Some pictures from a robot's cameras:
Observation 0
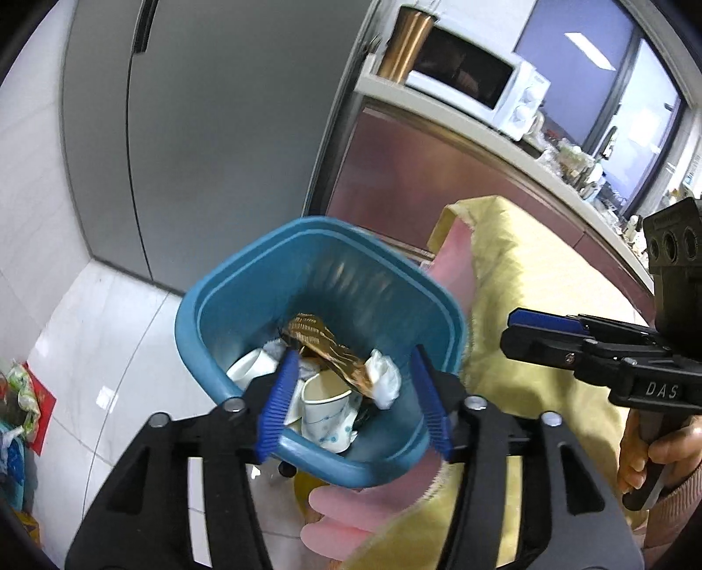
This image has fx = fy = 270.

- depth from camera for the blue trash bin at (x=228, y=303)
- It's 20.7 cm away.
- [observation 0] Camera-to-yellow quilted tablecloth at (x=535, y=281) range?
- It's 22.1 cm away.
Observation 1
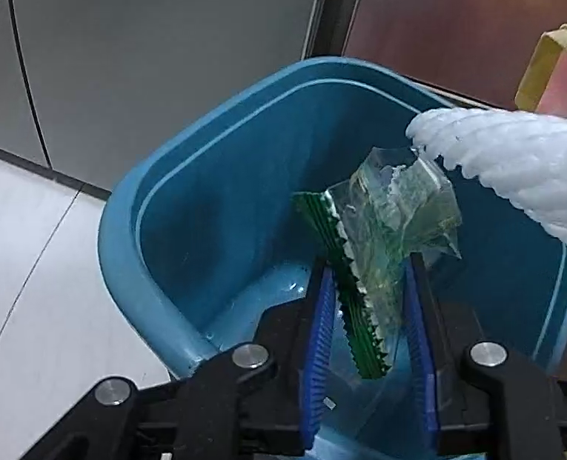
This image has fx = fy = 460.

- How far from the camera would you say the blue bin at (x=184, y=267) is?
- It's roughly 25.5 cm from the lens.
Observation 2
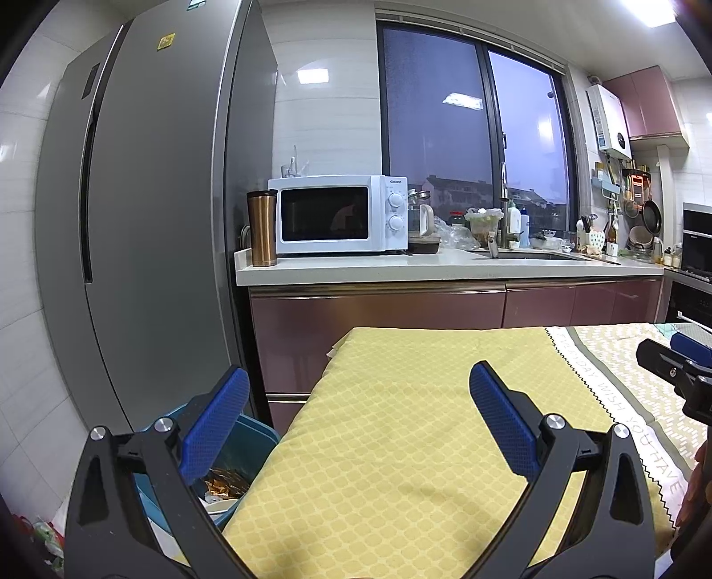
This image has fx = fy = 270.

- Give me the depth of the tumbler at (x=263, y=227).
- Approximately 67.6 cm.
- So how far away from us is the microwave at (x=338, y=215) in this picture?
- I'd say 84.1 cm.
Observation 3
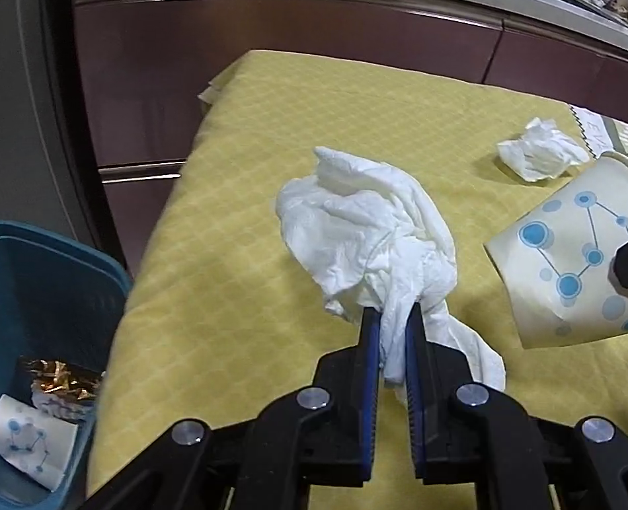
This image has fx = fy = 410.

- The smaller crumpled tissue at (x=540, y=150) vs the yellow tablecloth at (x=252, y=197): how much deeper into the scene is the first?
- About 4.4 cm.
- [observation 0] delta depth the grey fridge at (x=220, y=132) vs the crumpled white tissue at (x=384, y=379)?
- Approximately 18.8 cm.
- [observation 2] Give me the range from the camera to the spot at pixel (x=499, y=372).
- 32.6 cm or so.
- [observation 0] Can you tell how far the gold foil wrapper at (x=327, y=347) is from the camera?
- Around 26.5 cm.
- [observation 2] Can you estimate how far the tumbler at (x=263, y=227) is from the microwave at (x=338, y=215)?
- Roughly 25.9 cm in a straight line.
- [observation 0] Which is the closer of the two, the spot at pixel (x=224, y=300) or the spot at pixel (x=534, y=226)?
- The spot at pixel (x=224, y=300) is in front.
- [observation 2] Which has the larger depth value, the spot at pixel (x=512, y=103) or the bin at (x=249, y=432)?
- Looks like the spot at pixel (x=512, y=103).
